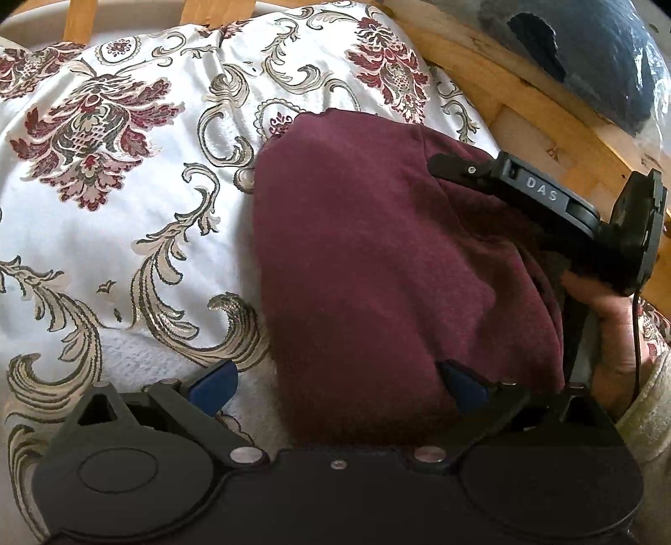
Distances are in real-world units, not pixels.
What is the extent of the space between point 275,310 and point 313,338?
0.03 meters

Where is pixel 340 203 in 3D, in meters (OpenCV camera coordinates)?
(0.001, -0.052, 0.186)

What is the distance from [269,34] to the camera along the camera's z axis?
0.31 meters

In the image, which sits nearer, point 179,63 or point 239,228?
point 239,228

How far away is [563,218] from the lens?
0.14 metres

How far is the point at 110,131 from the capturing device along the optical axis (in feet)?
0.60

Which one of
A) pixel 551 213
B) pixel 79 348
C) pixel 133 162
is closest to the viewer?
pixel 79 348

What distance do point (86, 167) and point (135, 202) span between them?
0.06m

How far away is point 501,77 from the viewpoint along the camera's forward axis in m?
0.35

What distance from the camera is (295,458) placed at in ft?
0.20

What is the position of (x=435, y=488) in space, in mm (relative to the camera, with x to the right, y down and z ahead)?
(18, 38, 49)

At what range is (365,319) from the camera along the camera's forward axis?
5.80 inches

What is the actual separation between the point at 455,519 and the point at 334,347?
10.7 cm

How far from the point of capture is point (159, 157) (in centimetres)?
20.9

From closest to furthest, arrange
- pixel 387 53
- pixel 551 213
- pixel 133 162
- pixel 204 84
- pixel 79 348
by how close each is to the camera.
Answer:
1. pixel 79 348
2. pixel 551 213
3. pixel 133 162
4. pixel 204 84
5. pixel 387 53

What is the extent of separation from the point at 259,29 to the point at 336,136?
278mm

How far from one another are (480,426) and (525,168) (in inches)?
5.79

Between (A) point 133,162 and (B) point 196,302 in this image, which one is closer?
(B) point 196,302

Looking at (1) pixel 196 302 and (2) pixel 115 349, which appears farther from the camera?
(1) pixel 196 302

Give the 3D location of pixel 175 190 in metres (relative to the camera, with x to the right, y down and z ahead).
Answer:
(-0.125, -0.076, 0.207)

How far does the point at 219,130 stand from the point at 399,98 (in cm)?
24.1

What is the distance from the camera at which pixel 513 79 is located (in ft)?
1.10

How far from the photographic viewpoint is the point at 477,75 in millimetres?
376
